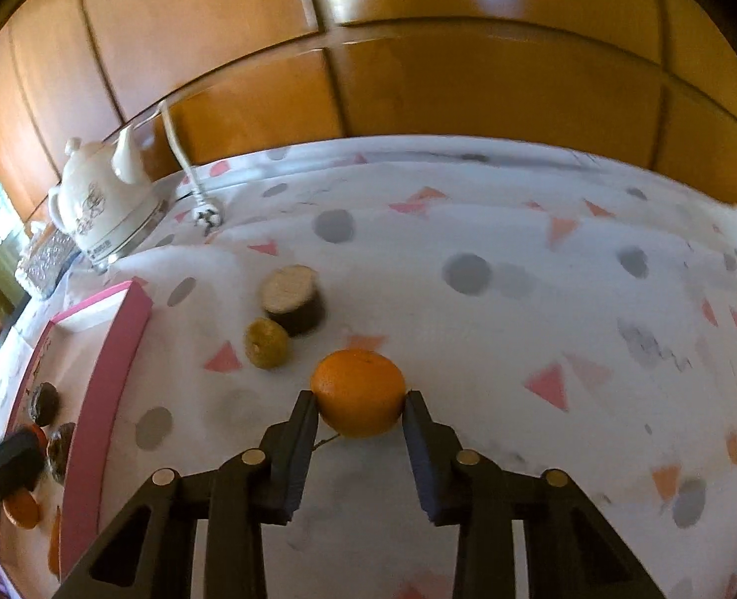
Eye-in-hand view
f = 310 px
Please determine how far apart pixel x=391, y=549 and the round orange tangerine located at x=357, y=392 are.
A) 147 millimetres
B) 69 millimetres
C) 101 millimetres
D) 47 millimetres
B
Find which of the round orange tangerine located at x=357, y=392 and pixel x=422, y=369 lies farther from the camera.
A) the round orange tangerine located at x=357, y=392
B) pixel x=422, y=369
B
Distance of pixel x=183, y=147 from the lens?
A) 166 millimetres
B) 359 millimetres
B
